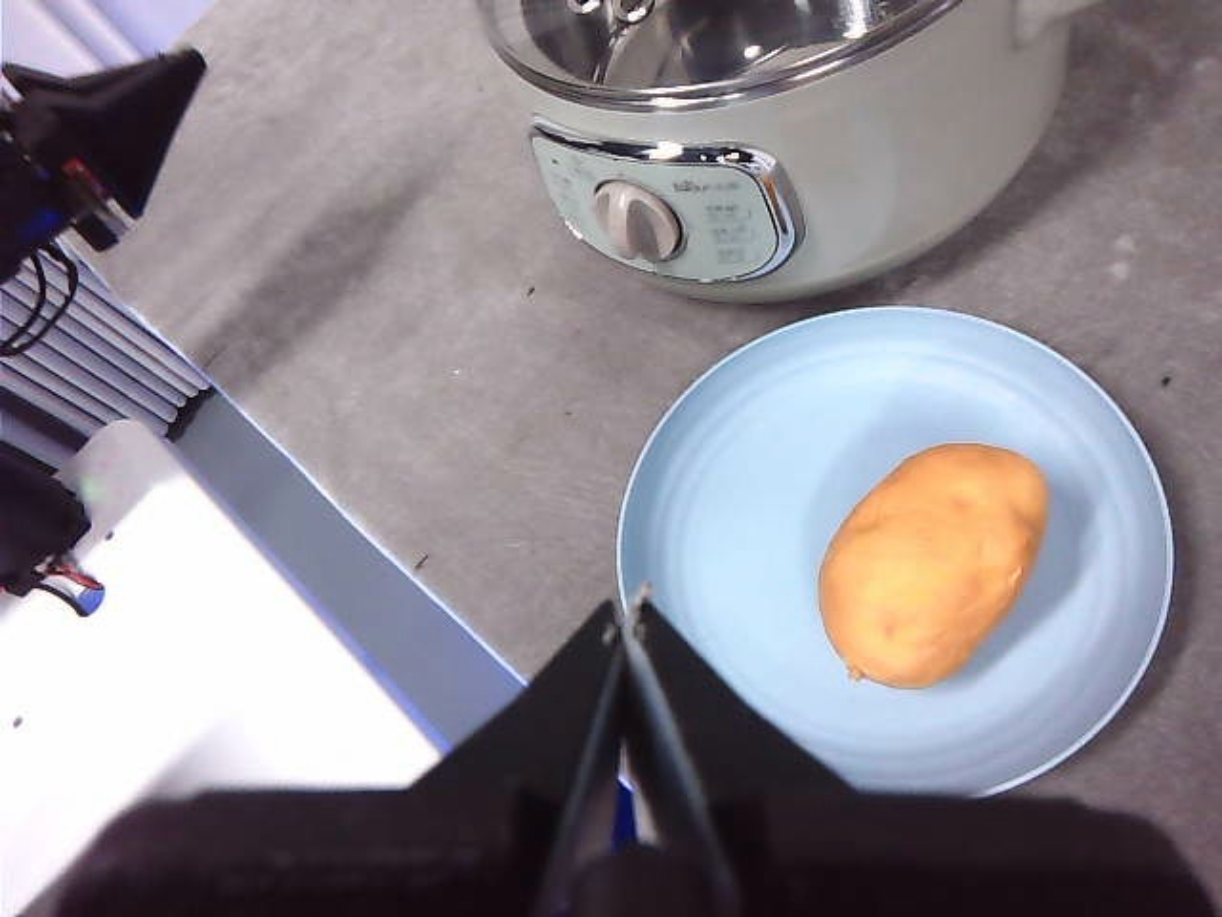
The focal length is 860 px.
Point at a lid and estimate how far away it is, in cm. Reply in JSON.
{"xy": [736, 33], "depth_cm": 46.4}
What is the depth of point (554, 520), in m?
0.399
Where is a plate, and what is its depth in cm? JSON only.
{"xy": [753, 469], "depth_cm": 37.3}
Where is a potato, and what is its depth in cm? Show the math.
Position in the image: (927, 564)
Opposite edges: (847, 659), (1020, 455)
Size in the image = sqrt((1020 - 847)^2 + (659 - 455)^2) = 267 px
Physical size: about 9.1 cm
Distance from the camera = focal length * physical size / size in the image = 860 * 9.1 / 267 = 29.3 cm
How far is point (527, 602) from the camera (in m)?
0.385
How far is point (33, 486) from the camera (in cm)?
45.9
